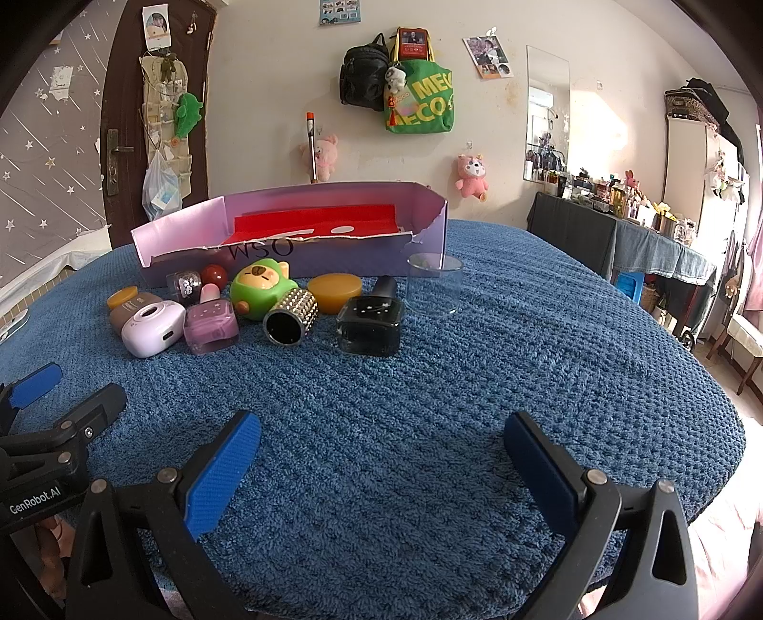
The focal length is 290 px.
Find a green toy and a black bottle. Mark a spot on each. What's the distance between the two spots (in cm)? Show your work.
Green toy: pixel (261, 283), depth ≈ 17.5 cm
Black bottle: pixel (369, 319), depth ≈ 15.1 cm
Gap across the image ≈ 7.6 cm
Depth gap = 17.5 - 15.1 = 2.4 cm
Distance = sqrt(gap across the image^2 + depth gap^2) = sqrt(7.6^2 + 2.4^2) = 8.0 cm
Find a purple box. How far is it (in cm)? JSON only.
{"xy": [186, 240], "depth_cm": 31.0}
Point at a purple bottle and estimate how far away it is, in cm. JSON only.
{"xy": [210, 328], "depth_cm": 15.4}
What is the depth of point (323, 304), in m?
0.189
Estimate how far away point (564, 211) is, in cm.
110.5
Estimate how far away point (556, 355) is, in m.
0.154
